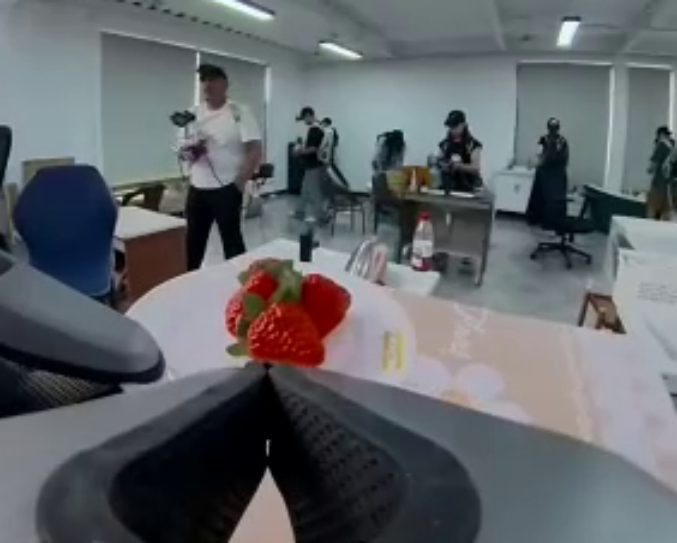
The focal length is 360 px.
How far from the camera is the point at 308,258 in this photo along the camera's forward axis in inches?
44.62

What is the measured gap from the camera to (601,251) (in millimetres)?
4068

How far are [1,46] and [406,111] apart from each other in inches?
210.42

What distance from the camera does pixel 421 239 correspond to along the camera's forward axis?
4.006 ft

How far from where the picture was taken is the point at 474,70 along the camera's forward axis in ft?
15.879

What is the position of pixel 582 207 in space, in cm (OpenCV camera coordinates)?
(312.7, -67.1, 429.4)

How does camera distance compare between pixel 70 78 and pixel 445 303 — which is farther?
pixel 70 78

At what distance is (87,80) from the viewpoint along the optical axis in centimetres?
297.6

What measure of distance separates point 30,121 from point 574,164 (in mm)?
7080

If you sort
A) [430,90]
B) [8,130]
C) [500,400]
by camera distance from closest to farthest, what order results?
[500,400] → [8,130] → [430,90]

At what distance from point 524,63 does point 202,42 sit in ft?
15.470

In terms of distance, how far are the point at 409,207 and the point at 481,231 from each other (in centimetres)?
69.5

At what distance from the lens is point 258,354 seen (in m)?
0.153

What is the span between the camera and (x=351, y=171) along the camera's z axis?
5.669 meters

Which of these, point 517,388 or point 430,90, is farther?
point 430,90

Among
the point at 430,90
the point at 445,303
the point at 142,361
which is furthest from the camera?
the point at 430,90

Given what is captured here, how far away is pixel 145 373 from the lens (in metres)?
0.132

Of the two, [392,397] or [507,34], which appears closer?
[392,397]

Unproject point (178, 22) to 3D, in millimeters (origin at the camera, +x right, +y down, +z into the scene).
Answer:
(-1985, -3146, 3592)

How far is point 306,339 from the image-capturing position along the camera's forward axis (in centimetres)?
15.6

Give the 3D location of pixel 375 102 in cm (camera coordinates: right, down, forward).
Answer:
(64.3, -256.1, 519.3)

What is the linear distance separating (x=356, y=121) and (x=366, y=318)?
564.0 centimetres

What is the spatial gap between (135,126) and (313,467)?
4.690 metres
